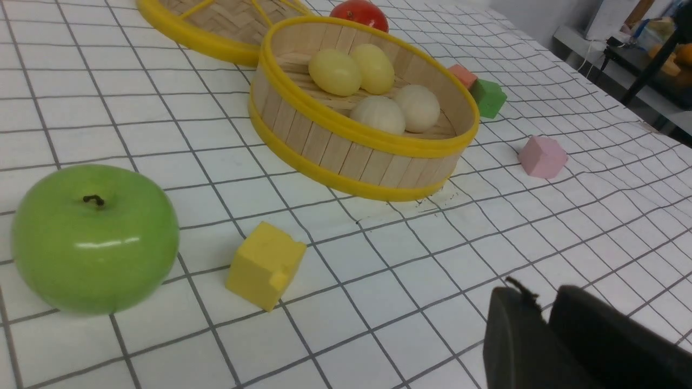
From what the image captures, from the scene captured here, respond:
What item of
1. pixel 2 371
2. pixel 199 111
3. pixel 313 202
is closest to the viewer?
pixel 2 371

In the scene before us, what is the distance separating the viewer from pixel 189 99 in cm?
44.1

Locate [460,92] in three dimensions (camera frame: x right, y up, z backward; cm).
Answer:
(11.9, 11.5, -51.9)

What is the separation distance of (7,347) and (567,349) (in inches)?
10.28

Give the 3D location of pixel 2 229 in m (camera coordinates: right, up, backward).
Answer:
(-0.202, -0.017, -0.286)

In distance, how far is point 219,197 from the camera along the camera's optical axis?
36.8 centimetres

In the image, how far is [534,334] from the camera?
9.4 centimetres

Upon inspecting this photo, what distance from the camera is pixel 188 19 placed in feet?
1.658

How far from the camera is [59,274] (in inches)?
9.05

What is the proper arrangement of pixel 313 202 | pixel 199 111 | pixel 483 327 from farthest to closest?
pixel 199 111, pixel 313 202, pixel 483 327

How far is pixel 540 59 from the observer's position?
0.891 m

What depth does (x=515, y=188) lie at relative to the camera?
527mm

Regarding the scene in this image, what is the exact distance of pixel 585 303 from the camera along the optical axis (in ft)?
0.344

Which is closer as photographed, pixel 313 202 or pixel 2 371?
pixel 2 371

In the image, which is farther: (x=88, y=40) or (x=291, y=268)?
(x=88, y=40)

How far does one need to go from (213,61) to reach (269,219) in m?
0.220

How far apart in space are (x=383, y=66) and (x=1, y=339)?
1.255ft

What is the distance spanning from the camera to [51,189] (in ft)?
0.785

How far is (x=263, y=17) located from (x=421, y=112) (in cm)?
22.3

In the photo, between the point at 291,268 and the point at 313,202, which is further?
the point at 313,202

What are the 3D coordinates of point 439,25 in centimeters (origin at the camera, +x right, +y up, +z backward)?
(15.5, 30.0, -83.8)

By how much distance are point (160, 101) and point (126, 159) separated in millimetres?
82

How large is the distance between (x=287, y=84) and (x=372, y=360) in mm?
225
